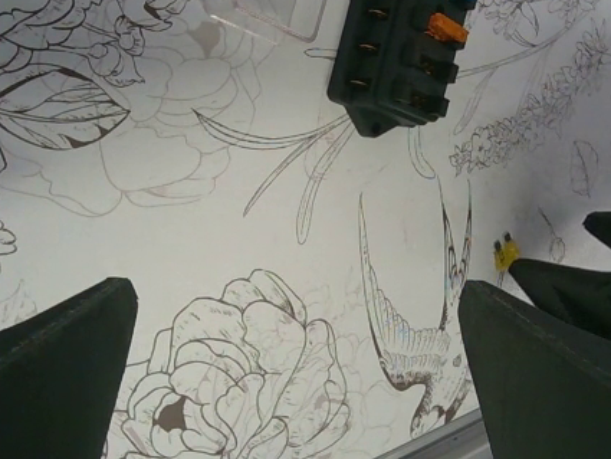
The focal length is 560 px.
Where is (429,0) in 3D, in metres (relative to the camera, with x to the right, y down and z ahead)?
(0.051, -0.094, 0.230)

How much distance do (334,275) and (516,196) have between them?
14.4 centimetres

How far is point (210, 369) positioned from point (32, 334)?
5.81 inches

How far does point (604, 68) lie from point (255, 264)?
28.2cm

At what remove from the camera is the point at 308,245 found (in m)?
0.259

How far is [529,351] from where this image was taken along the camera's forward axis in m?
0.105

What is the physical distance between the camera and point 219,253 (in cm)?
23.2

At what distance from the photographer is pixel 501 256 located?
13.78 inches

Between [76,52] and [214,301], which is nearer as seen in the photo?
[76,52]

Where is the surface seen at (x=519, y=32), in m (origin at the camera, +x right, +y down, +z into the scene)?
(0.119, -0.110, 0.312)

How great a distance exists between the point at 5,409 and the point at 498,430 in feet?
0.317

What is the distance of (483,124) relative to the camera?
0.312 meters

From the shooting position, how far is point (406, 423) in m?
0.333

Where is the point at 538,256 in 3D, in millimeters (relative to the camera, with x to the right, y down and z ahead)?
(155, 18, 376)

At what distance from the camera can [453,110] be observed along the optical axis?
0.294 m

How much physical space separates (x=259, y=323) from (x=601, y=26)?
0.956 ft

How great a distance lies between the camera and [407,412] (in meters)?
0.332

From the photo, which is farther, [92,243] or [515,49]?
[515,49]

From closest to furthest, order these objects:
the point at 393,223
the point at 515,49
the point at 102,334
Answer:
the point at 102,334, the point at 393,223, the point at 515,49

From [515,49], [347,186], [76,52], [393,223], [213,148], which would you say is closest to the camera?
[76,52]

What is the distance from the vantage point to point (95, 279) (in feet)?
0.671

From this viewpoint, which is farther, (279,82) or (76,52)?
(279,82)

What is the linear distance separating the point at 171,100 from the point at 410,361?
20.1cm
